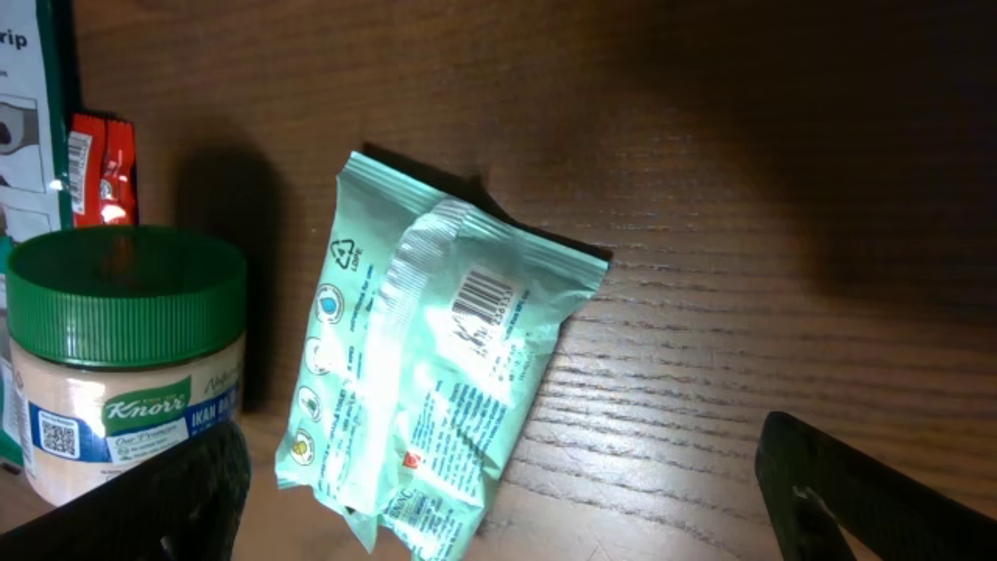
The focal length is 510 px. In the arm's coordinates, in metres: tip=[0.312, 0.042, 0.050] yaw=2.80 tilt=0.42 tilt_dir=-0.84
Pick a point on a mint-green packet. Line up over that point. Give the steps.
Mint-green packet: at (447, 295)
Going straight down, the gripper lands at: (572, 349)
Gap right in the image ~ -0.032 m
Gap up in the image ~ 0.018 m
Image right, in the arm's axes = (cos(yaw), sin(yaw)) = (cos(2.80), sin(2.80)) = (-0.942, 0.335)
Image up, in the arm's axes = (-sin(yaw), cos(yaw)) = (-0.335, -0.942)
Move = gap right * image right + gap up * image up = -0.032 * (-0.942, 0.335) + 0.018 * (-0.335, -0.942) = (0.024, -0.028) m
Goal = tip + move = (0.312, 0.042) + (0.024, -0.028) = (0.336, 0.014) m
Distance to move = sqrt(0.024**2 + (-0.028)**2) = 0.037 m
Already lined up (within 0.02 m)? 0.037 >= 0.02, so no
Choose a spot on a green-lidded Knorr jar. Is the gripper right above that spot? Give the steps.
Green-lidded Knorr jar: at (126, 293)
Going straight down, the gripper lands at: (572, 349)
Gap right in the image ~ -0.121 m
Gap up in the image ~ 0.018 m
Image right, in the arm's axes = (cos(yaw), sin(yaw)) = (cos(2.80), sin(2.80)) = (-0.942, 0.335)
Image up, in the arm's axes = (-sin(yaw), cos(yaw)) = (-0.335, -0.942)
Move = gap right * image right + gap up * image up = -0.121 * (-0.942, 0.335) + 0.018 * (-0.335, -0.942) = (0.108, -0.057) m
Goal = tip + move = (0.312, 0.042) + (0.108, -0.057) = (0.420, -0.015) m
Distance to move = sqrt(0.108**2 + (-0.057)**2) = 0.122 m
Lined up (within 0.02 m)? 0.122 >= 0.02, so no
